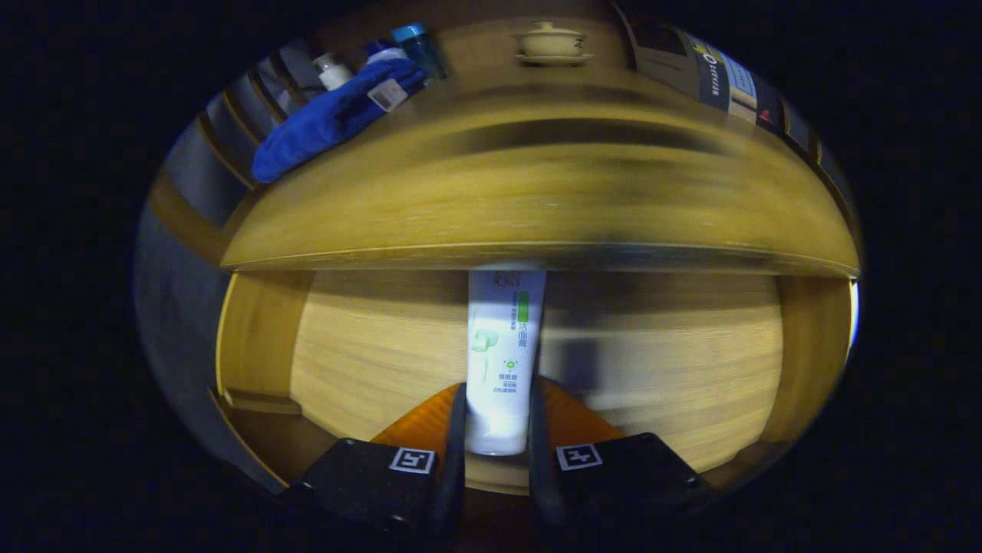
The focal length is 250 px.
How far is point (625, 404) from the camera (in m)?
0.14
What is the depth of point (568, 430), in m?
0.08
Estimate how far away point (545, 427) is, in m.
0.09
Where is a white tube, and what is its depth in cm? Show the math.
Position in the image: (502, 361)
Endpoints: (467, 361), (536, 363)
Apparent span = √((536 - 467)² + (363 - 361)²) = 69 px
Actual span ≈ 3.6 cm
Depth = focal length × actual span / apparent span = 250 × 3.6 / 69 = 13.0 cm
